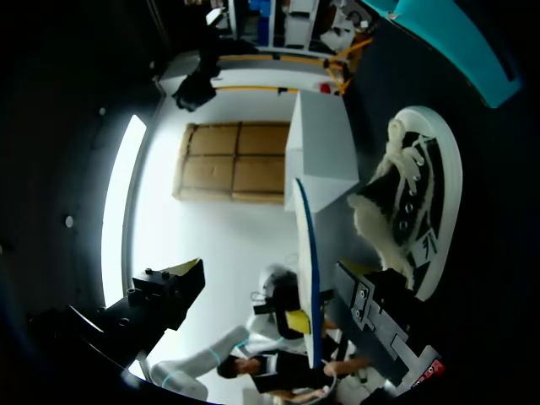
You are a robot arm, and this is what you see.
If I'm looking through this camera, how far away is pixel (232,282), in centimeters? 146 cm
Estimate depth: pixel (219,329). Measure in centimeters. 134 cm
How far back from the lens is pixel (179,180), in centimeters? 154 cm
Report the depth value at pixel (366,62). Measure in centimeters. 29 cm
Give an estimate of the distance between pixel (169,333) and pixel (179,180). Measure in centimeters. 164 cm
Could you estimate how far pixel (173,233) is from the camera, in centimeters? 154 cm
